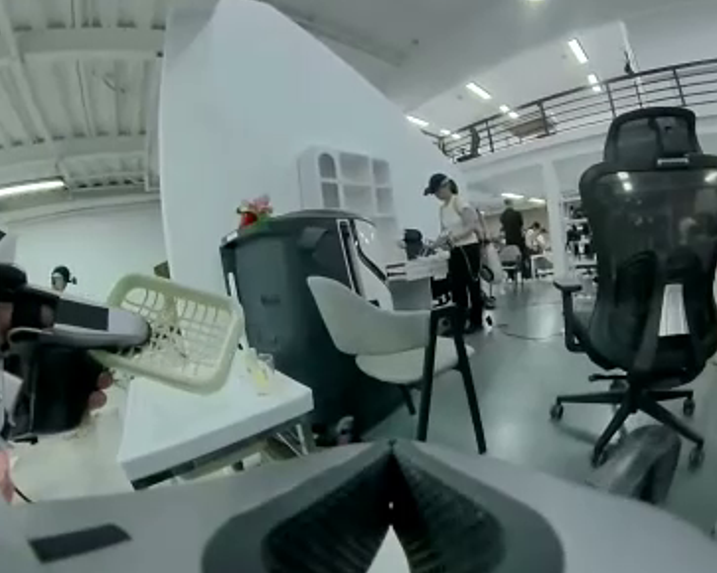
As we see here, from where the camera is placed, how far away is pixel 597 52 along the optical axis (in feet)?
11.831

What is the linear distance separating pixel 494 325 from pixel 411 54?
605.7 cm

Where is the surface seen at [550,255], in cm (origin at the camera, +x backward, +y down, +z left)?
(-499.6, -61.4, -363.5)

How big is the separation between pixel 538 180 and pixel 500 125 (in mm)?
1436

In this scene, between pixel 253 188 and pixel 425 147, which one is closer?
pixel 253 188

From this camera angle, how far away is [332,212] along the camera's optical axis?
4.576 feet

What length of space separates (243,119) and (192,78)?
1033mm

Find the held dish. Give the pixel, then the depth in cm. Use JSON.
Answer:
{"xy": [176, 328], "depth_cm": 24.8}

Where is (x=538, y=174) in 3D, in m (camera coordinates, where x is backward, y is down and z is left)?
(-4.953, -2.197, -3.410)

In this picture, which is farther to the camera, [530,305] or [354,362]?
[530,305]

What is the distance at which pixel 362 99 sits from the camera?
10.520 feet

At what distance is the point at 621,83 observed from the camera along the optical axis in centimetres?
353.0

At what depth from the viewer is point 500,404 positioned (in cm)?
137.6

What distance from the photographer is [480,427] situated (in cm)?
102.5

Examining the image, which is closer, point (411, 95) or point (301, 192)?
point (301, 192)

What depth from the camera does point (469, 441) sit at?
44.43 inches

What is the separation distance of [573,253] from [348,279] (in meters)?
5.123

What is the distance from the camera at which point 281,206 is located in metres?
2.592
